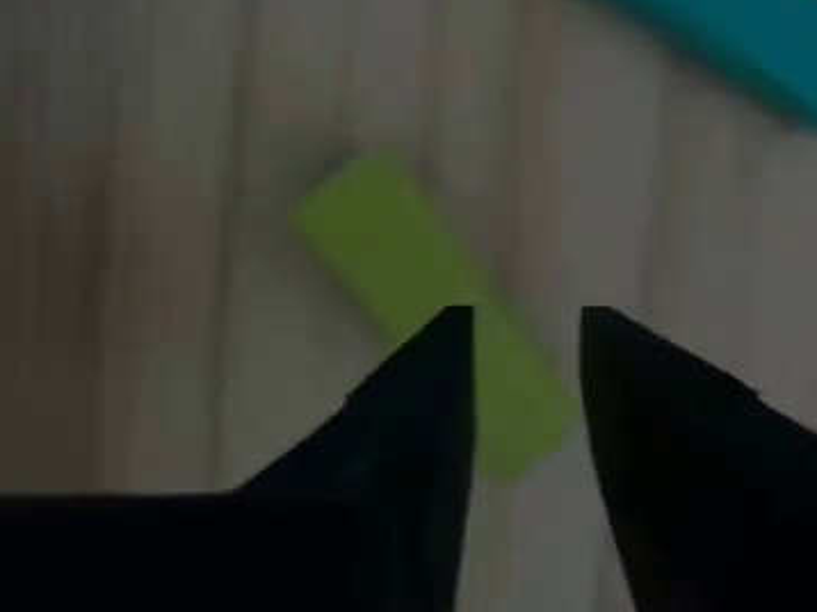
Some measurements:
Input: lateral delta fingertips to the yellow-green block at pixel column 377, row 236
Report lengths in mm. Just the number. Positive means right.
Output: -26
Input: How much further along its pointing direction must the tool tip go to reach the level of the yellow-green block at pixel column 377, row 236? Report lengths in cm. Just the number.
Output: 4.0
